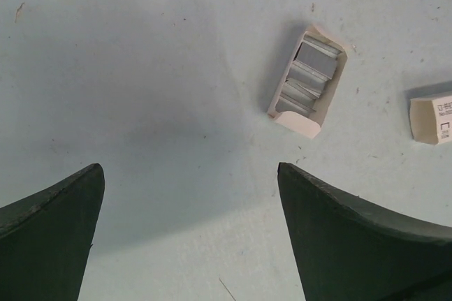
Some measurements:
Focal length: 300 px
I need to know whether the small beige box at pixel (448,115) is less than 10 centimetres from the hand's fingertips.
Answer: No
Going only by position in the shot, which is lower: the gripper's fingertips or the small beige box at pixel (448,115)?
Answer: The gripper's fingertips
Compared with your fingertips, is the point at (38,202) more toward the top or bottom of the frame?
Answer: Bottom
